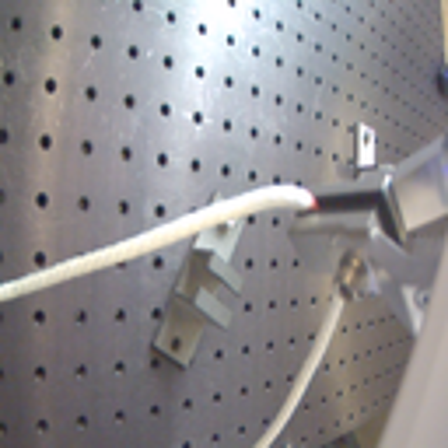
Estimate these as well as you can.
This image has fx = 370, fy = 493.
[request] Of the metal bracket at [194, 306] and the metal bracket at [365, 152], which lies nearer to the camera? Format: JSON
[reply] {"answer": "metal bracket at [194, 306]"}
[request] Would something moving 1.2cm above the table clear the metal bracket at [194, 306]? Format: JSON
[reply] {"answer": false}
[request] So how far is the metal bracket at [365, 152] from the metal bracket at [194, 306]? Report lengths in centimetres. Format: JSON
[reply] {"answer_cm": 22.7}
